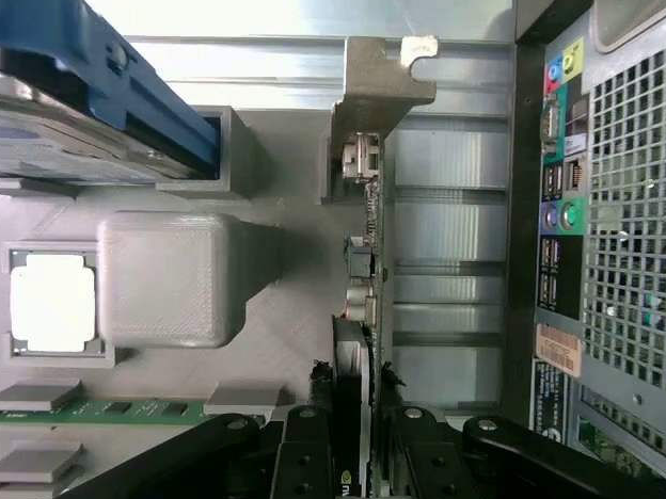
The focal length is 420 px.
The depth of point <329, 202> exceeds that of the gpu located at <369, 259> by 67 mm.
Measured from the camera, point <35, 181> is 192 mm away.
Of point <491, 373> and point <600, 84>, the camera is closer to point <600, 84>.
